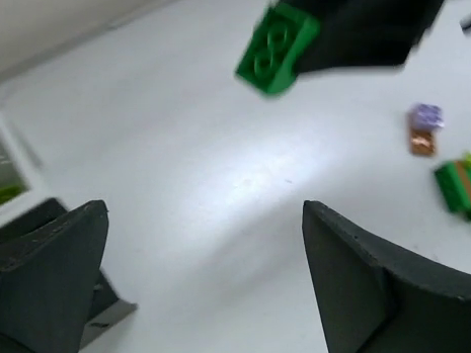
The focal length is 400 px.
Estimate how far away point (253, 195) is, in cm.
49.8
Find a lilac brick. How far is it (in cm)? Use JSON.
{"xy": [424, 115], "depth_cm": 52.8}
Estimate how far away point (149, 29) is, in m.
0.590
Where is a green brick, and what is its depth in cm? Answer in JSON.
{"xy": [288, 29], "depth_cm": 22.3}
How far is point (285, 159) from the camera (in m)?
0.521
